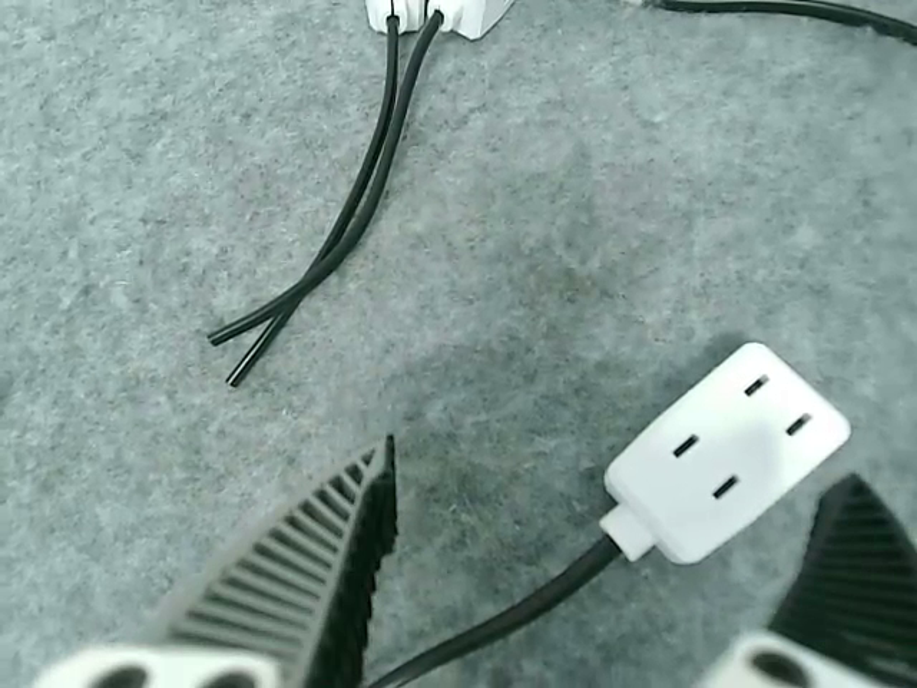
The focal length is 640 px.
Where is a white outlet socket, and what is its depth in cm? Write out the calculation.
Position in the image: (727, 449)
Edge pixels: (639, 525), (806, 383)
Size in the image = sqrt((806 - 639)^2 + (525 - 383)^2) = 219 px
Physical size: about 5.0 cm
Depth = focal length * physical size / size in the image = 640 * 5.0 / 219 = 14.6 cm
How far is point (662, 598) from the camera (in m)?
0.157
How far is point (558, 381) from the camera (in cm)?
17.9
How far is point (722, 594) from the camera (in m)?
0.155
